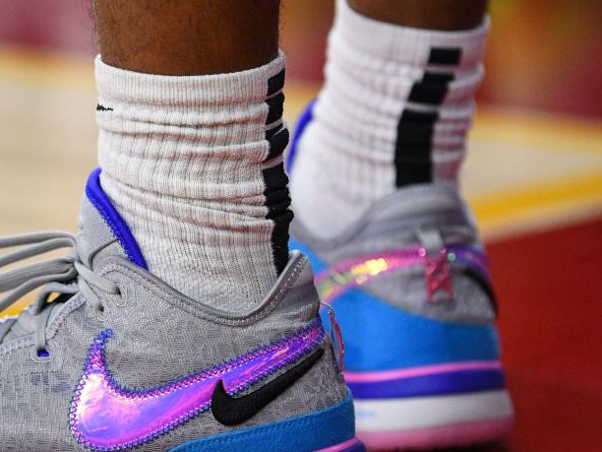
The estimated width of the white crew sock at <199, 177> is 8 cm.
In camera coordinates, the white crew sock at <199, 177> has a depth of 99 cm.
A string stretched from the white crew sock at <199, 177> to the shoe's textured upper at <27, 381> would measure 13 cm.
